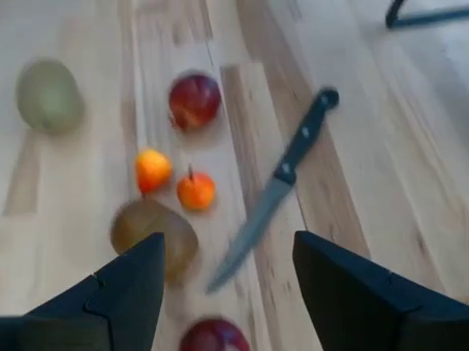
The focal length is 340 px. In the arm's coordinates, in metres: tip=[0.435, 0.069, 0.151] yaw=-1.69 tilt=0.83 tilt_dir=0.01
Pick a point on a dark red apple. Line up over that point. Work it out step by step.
Dark red apple: pixel (195, 98)
Going straight down, the gripper lands at: (248, 306)
Error right in the picture ≈ -0.036 m
Error up in the picture ≈ 0.164 m
Picture right, in the arm's axes = (cos(yaw), sin(yaw)) = (cos(-1.69), sin(-1.69)) = (-0.119, -0.993)
Picture up, in the arm's axes = (-sin(yaw), cos(yaw)) = (0.993, -0.119)
Move = error right * picture right + error up * picture up = -0.036 * (-0.119, -0.993) + 0.164 * (0.993, -0.119) = (0.167, 0.016) m
Target = tip + move = (0.435, 0.069) + (0.167, 0.016) = (0.602, 0.085) m
Distance to move = sqrt(0.167^2 + 0.016^2) = 0.168 m
Lined up before the move (within 0.02 m)? 0.168 >= 0.02, so no
